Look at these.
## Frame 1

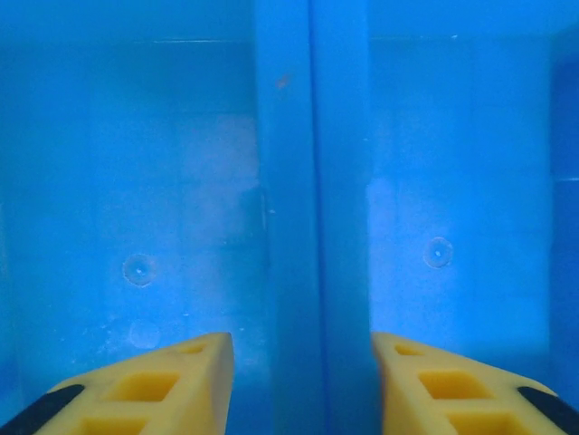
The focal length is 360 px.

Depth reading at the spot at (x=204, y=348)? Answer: 3.1 inches
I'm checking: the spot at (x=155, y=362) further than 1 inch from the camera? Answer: yep
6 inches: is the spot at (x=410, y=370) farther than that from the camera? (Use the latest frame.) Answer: nope
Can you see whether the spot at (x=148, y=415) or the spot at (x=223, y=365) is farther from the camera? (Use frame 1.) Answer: the spot at (x=223, y=365)
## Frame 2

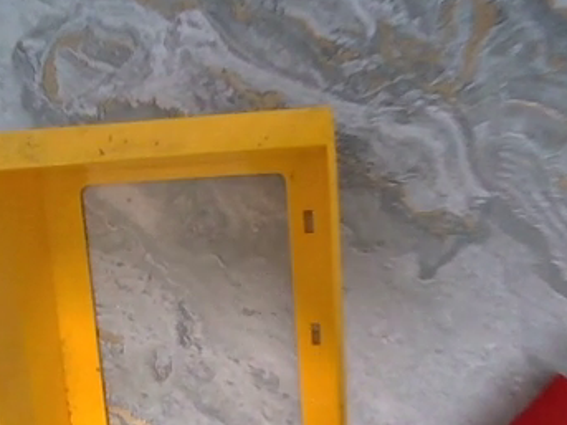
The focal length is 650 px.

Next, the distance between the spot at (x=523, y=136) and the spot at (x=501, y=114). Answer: 0.3 inches
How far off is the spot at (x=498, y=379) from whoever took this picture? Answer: 5.7 inches
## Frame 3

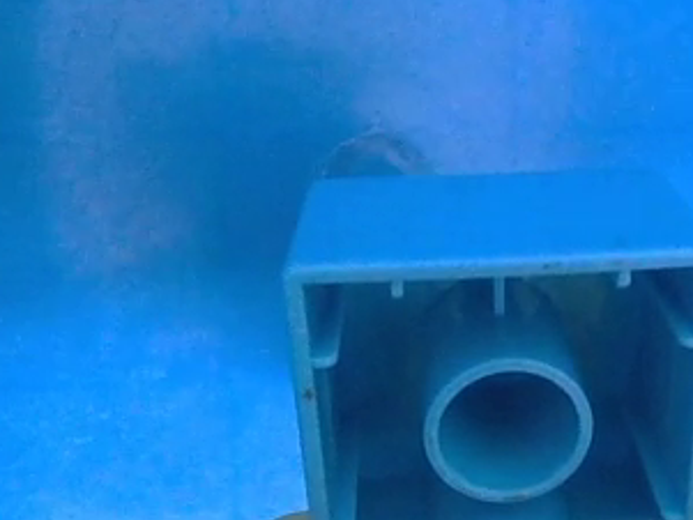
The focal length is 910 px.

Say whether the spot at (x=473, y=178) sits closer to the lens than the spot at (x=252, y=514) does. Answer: yep
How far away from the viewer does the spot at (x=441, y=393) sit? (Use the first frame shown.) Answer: 2.8 inches
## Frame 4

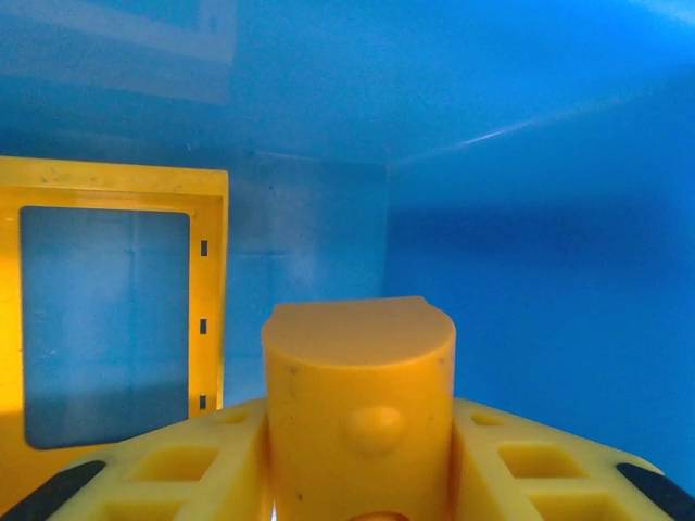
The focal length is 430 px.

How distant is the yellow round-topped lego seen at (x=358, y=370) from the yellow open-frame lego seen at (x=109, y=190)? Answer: 3.0 inches
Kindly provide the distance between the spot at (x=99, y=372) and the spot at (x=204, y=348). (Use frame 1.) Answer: 0.8 inches
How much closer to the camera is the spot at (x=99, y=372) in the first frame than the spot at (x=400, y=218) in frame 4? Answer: 3.2 inches
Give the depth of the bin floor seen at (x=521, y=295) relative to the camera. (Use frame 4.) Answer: 4.0 inches
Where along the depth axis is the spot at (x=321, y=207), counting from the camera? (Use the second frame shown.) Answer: 5.6 inches
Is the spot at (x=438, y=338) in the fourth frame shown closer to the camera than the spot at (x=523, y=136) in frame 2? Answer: yep
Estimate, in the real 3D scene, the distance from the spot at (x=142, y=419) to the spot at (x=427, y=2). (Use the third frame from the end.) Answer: 4.4 inches
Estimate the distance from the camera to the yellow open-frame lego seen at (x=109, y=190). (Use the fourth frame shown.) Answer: 3.9 inches
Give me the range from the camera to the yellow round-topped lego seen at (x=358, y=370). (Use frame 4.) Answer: 2.4 inches
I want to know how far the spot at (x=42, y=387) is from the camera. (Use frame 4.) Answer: 4.8 inches
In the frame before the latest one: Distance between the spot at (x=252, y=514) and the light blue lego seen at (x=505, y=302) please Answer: 2.9 inches
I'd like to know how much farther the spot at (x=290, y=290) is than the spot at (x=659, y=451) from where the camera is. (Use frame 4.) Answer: 2.7 inches
